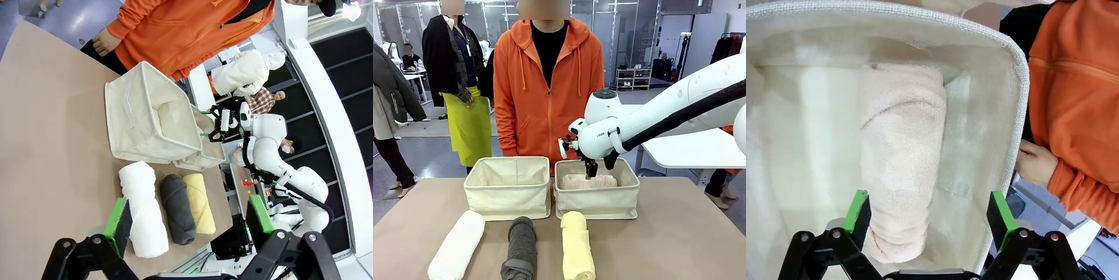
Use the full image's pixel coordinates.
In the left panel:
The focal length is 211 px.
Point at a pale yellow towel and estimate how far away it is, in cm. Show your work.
Position in the image: (199, 201)
Edges: (192, 174), (206, 234)
Span in the image = √((206 - 192)² + (234 - 174)²) = 62 px
Actual span ≈ 22.1 cm
Depth = focal length · actual span / span in the image = 211 · 22.1 / 62 = 75.2 cm
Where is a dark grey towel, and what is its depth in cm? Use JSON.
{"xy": [178, 207], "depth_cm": 58.2}
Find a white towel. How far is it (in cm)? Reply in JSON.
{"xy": [142, 212], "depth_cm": 43.0}
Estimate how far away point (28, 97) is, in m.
0.32
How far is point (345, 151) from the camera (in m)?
3.37
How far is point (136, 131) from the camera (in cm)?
47.4
